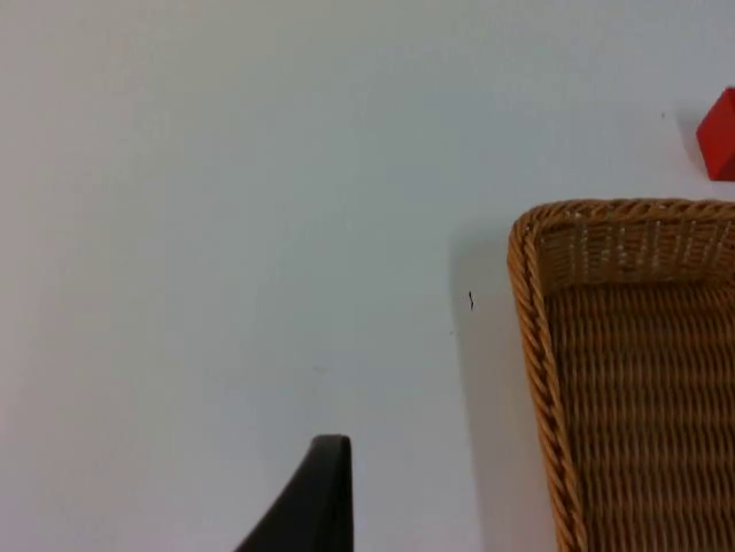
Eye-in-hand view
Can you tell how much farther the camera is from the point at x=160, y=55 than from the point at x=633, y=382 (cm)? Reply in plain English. About 11.3 cm further away.
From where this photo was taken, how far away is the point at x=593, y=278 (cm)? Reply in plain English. 44.2 cm, roughly.
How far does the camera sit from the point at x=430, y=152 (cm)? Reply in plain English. The point at x=430, y=152 sits about 50.0 cm away.
